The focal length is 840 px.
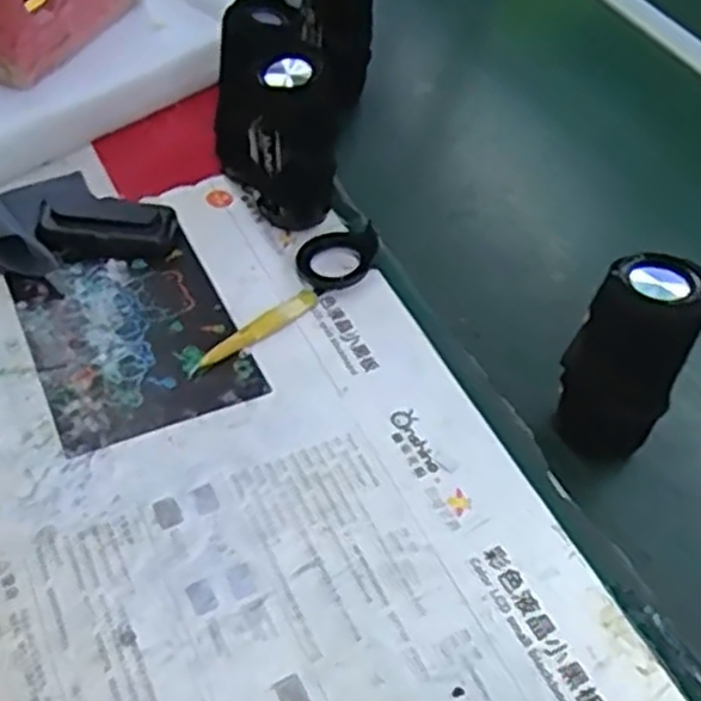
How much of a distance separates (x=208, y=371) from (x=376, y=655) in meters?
0.23

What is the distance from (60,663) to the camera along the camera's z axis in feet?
1.52

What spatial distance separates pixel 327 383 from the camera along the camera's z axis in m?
0.60

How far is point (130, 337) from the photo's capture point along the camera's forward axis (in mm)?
614

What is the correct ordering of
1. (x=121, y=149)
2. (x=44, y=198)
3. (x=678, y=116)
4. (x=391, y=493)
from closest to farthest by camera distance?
(x=391, y=493) → (x=44, y=198) → (x=121, y=149) → (x=678, y=116)

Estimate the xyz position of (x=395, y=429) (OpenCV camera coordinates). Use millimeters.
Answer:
(31, 54, 585)

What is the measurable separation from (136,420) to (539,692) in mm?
304

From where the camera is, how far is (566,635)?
50.7 cm

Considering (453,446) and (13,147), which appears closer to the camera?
(453,446)

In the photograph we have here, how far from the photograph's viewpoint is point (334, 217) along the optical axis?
27.89 inches

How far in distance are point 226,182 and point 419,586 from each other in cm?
40.0

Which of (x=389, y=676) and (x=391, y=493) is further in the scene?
(x=391, y=493)

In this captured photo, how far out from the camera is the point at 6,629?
472 millimetres

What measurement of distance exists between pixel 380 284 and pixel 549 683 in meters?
0.31

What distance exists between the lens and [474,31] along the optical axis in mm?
1525

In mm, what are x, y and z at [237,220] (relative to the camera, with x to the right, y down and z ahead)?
(-96, -110, 706)

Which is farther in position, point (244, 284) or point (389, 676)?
point (244, 284)

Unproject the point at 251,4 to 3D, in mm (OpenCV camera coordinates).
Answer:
(-77, -268, 642)

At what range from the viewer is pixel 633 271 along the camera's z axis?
53.3 centimetres

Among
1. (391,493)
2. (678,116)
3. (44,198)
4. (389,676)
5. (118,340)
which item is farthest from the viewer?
(678,116)

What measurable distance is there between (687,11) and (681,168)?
0.77 meters

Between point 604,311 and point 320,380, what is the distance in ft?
0.66

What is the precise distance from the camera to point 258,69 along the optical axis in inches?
24.08
